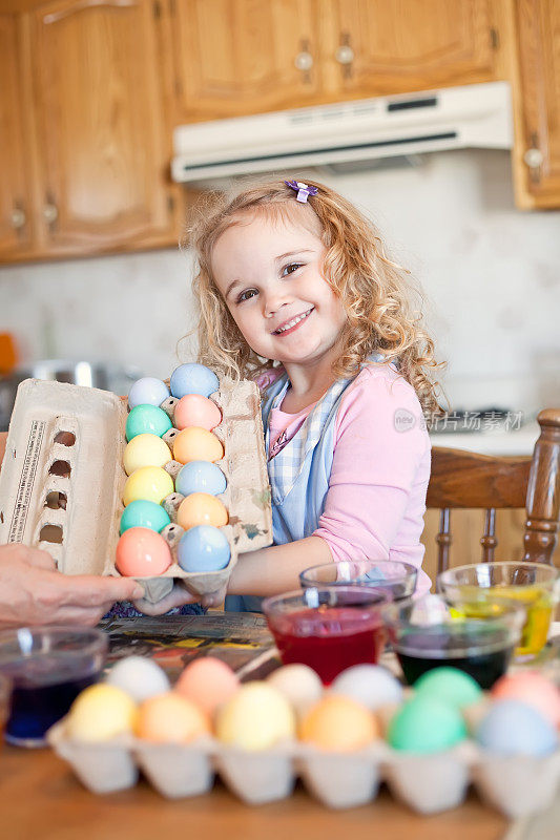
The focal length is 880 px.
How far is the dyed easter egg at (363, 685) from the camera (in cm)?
61.5
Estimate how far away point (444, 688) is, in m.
0.597
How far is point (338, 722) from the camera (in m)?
0.552
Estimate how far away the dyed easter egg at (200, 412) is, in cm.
112.3
